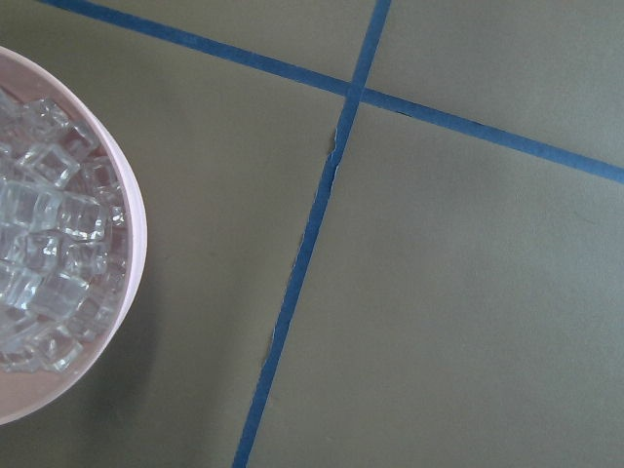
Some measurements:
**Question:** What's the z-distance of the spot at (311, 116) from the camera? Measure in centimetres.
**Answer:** About 32 centimetres from the camera.

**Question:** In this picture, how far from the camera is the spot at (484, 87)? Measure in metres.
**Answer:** Roughly 0.32 metres from the viewpoint.

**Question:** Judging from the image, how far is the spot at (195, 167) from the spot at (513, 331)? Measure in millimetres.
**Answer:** Approximately 255 millimetres.

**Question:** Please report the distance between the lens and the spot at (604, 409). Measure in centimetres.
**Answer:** Somewhere near 33 centimetres.

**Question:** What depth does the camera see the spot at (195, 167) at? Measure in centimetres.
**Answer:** Depth: 32 centimetres.

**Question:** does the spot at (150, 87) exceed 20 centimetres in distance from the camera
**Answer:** yes

